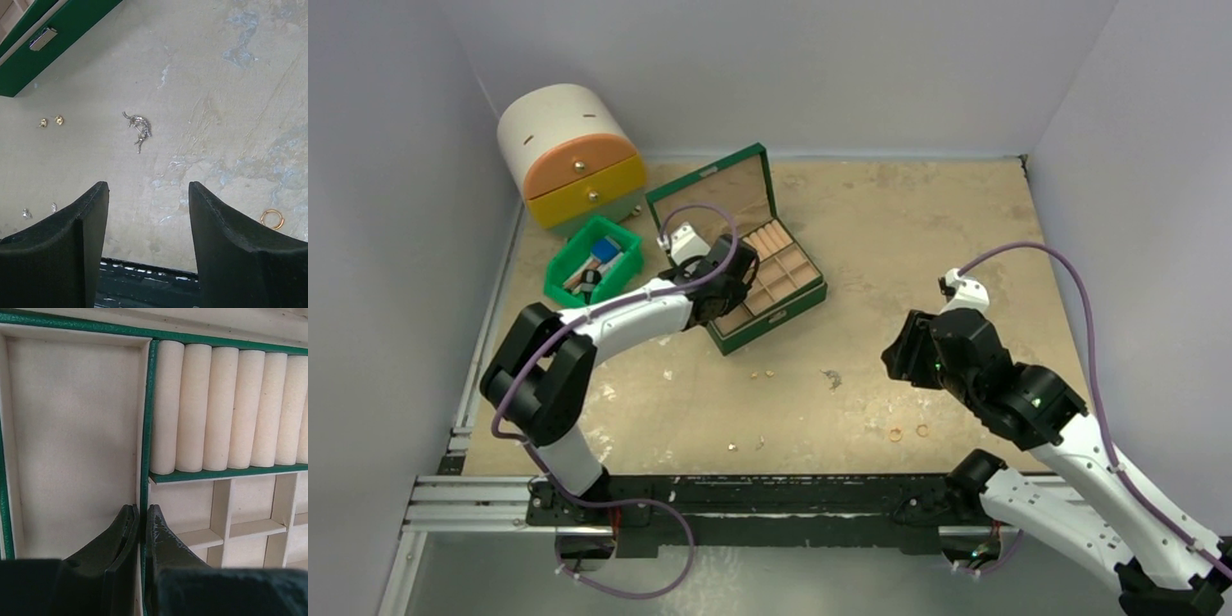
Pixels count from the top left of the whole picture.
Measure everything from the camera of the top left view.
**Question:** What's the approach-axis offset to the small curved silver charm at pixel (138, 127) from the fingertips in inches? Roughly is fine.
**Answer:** I'd say 6 in.

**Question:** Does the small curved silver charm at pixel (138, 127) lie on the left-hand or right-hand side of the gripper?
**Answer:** left

